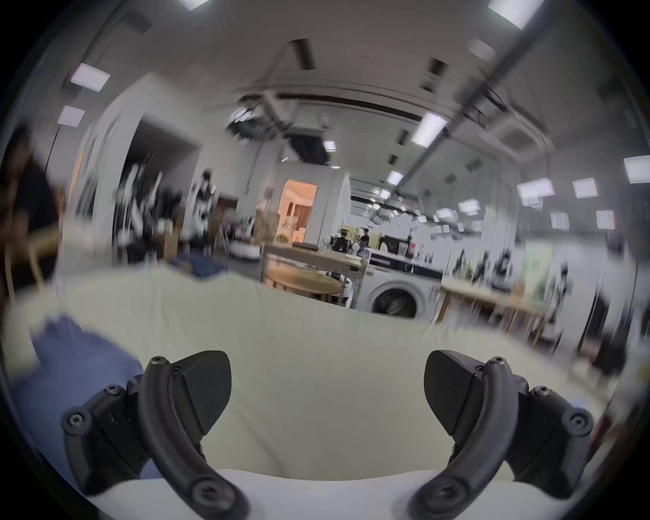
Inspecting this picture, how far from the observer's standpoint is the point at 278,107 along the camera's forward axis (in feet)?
10.845

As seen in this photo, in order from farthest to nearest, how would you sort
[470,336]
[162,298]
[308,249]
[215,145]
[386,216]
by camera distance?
[386,216], [215,145], [308,249], [470,336], [162,298]

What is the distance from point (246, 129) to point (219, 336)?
239.62 inches

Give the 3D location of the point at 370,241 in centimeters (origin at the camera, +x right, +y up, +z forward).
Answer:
(165.9, 68.2, 686.3)

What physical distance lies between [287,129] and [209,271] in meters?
5.329

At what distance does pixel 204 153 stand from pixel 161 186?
1521mm

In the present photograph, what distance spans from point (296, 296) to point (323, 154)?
5.481 m

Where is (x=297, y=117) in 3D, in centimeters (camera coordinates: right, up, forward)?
(-93.5, 479.8, 529.8)

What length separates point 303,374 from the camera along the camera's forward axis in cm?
38.9

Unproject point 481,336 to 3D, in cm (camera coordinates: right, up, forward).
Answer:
(79.9, -39.0, 72.6)

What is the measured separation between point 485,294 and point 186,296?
199.9 cm

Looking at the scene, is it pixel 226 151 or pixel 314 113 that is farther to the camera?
pixel 314 113

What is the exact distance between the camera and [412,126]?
4932 millimetres

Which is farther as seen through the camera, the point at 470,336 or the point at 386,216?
the point at 386,216

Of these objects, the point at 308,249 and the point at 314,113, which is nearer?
the point at 308,249

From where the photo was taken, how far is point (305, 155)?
5400 millimetres

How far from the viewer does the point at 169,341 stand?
1.105ft

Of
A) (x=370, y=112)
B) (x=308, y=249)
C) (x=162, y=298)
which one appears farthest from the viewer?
(x=370, y=112)

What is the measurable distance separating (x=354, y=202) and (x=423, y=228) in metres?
3.161

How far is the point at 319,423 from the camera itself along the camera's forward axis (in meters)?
0.260

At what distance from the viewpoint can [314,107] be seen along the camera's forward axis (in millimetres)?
5119

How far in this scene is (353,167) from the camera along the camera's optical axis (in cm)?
755.4

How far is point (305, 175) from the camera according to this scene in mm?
6002
